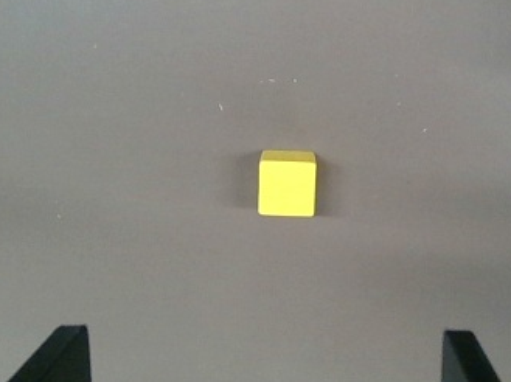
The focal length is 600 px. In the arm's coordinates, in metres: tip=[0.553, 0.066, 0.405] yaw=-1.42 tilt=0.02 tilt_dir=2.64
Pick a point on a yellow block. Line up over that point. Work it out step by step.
Yellow block: at (288, 171)
Where the gripper would land: (302, 130)
Error right in the picture ~ -0.011 m
Error up in the picture ~ -0.029 m
Picture right, in the arm's axes = (cos(yaw), sin(yaw)) = (cos(-1.42), sin(-1.42)) = (0.150, -0.989)
Picture up, in the arm's axes = (-sin(yaw), cos(yaw)) = (0.989, 0.150)
Move = error right * picture right + error up * picture up = -0.011 * (0.150, -0.989) + (-0.029) * (0.989, 0.150) = (-0.030, 0.007) m
New position = tip + move = (0.553, 0.066) + (-0.030, 0.007) = (0.523, 0.073) m
Length of the move = sqrt((-0.030)**2 + 0.007**2) = 0.031 m
Lined up already (within 0.02 m)? 0.031 >= 0.02, so no
